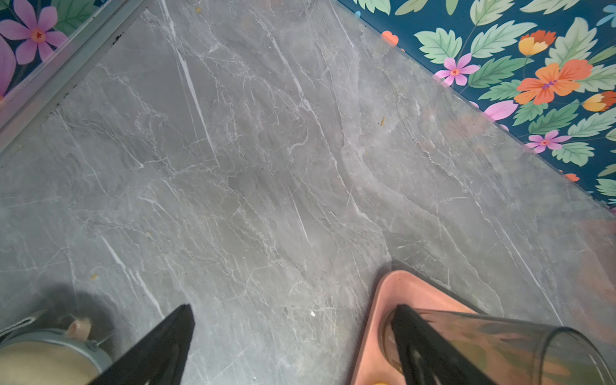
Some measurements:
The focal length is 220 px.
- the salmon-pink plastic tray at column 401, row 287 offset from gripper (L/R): right: 124 millimetres
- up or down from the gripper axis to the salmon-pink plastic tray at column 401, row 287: down
